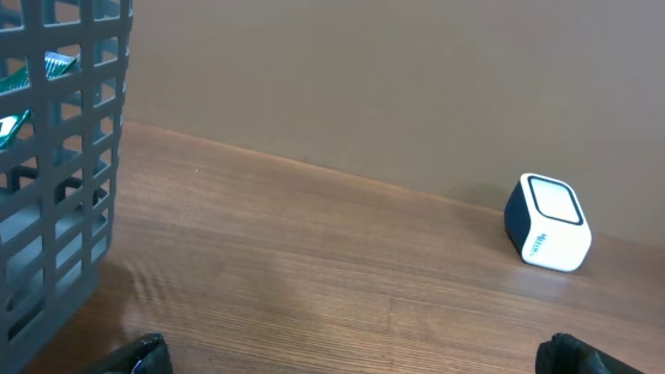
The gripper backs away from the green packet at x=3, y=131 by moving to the right.
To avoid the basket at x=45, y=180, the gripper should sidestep right.
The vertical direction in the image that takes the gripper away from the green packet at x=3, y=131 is down.
